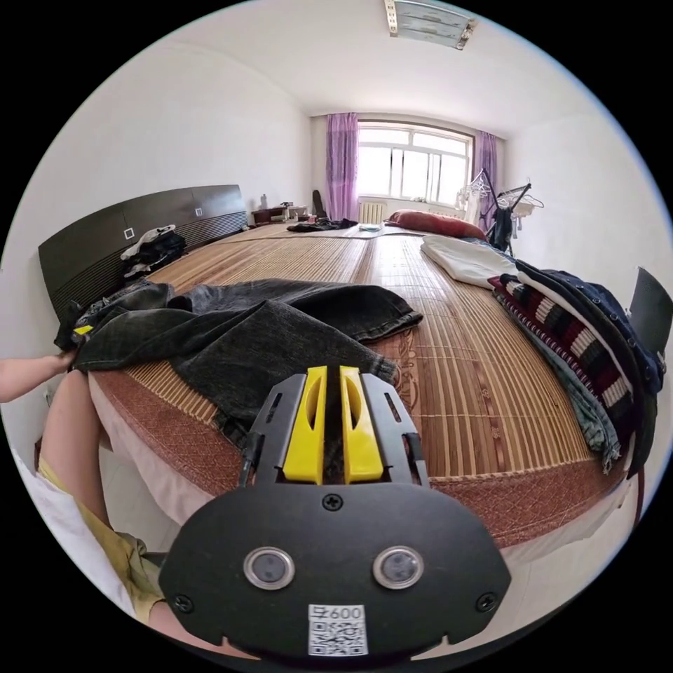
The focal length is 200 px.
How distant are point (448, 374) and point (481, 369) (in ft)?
0.17

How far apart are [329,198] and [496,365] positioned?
4652 millimetres

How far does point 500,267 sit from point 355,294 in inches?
25.15

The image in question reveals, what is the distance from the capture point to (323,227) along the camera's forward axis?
1313 millimetres

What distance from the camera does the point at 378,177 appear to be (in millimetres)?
3318

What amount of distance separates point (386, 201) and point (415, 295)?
4417 mm

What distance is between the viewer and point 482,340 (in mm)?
258

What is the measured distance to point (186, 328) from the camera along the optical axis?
0.26m

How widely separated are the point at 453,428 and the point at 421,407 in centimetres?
3.8

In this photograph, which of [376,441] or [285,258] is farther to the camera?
[285,258]

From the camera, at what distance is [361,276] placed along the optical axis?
0.48 m

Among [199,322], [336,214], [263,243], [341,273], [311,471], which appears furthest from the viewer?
[336,214]

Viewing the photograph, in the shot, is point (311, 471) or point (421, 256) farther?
point (421, 256)

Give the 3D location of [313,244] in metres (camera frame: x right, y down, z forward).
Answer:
(-0.107, -0.465, 0.850)

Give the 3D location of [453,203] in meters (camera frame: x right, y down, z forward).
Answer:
(2.560, -3.057, 3.192)

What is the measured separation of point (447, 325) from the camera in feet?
0.95

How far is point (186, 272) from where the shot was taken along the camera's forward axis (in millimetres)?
692

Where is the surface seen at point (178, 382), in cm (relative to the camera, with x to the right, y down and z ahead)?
(-23.2, 5.6, 23.0)

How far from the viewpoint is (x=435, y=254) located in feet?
1.85

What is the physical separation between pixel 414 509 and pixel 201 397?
25.6cm

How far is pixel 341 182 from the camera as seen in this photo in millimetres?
3380

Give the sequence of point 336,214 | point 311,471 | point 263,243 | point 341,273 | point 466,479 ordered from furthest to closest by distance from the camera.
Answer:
point 336,214 → point 263,243 → point 341,273 → point 466,479 → point 311,471

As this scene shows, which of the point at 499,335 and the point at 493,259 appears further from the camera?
the point at 493,259
